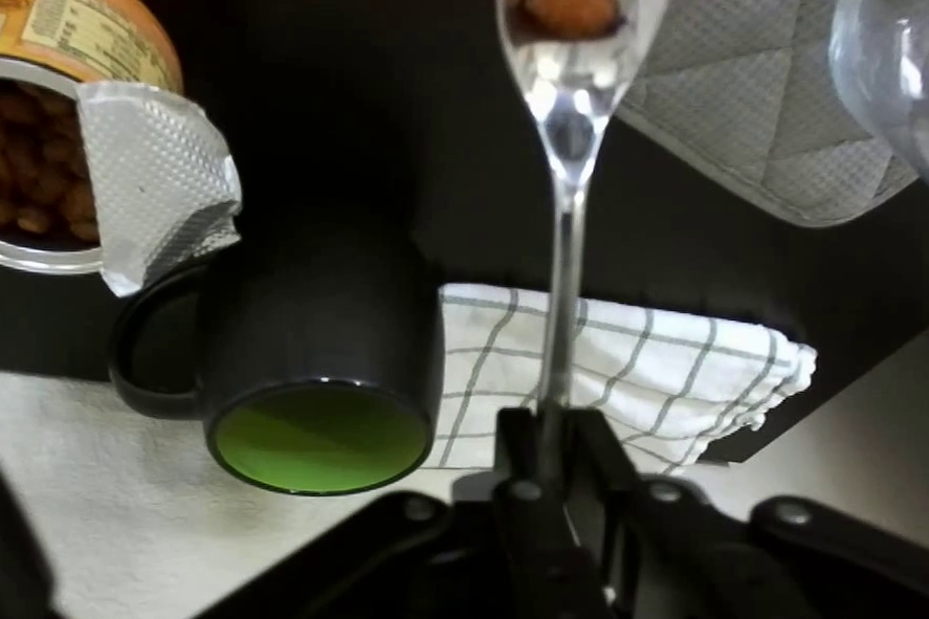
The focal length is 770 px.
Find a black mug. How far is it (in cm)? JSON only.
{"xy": [324, 299], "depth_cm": 28.0}
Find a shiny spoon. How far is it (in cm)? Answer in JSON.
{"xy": [565, 237], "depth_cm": 16.0}
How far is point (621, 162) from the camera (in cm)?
33.3
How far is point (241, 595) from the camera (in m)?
0.100
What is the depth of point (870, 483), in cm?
59.5
